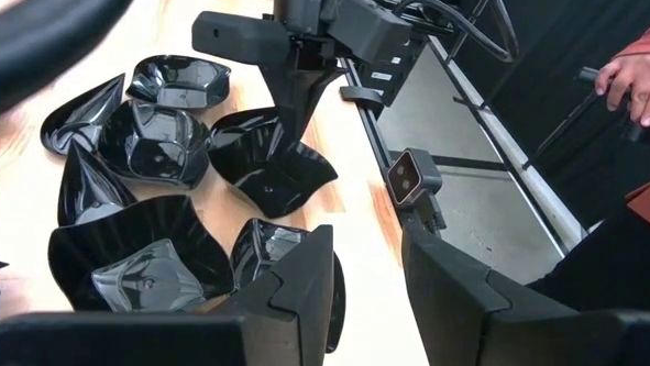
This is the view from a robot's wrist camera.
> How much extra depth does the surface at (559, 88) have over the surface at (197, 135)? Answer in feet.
5.4
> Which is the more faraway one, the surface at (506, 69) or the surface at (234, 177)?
surface at (506, 69)
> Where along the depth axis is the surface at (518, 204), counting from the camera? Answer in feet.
6.2
